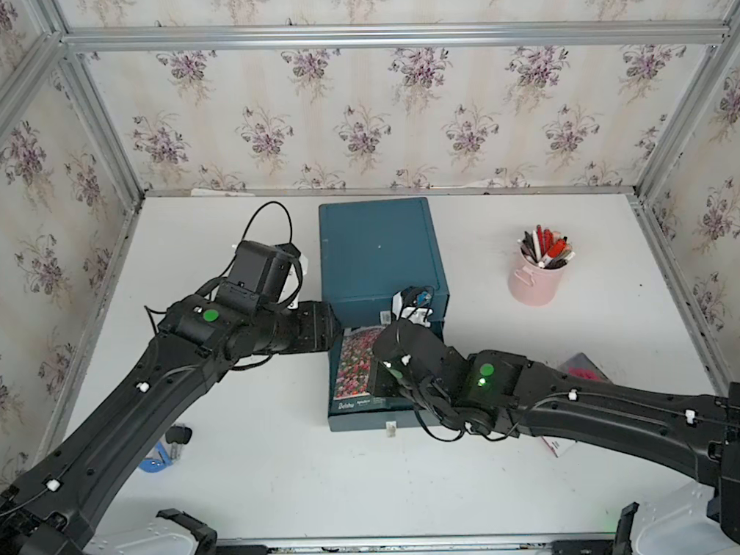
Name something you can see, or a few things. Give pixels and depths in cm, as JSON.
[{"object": "pink pen cup", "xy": [533, 285], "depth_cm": 97.3}, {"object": "blue keychain with key", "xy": [177, 437], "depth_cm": 84.3}, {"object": "red and black pens", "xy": [539, 246], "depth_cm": 100.1}]
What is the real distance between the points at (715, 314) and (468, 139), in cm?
60.3
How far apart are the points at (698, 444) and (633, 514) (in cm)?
28.6
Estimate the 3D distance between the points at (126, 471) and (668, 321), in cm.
96.8
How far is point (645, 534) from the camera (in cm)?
62.0
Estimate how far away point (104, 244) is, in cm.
114.5
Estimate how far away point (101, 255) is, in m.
1.13
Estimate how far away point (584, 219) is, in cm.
118.8
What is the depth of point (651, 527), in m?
0.61
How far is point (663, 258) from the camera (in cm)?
114.5
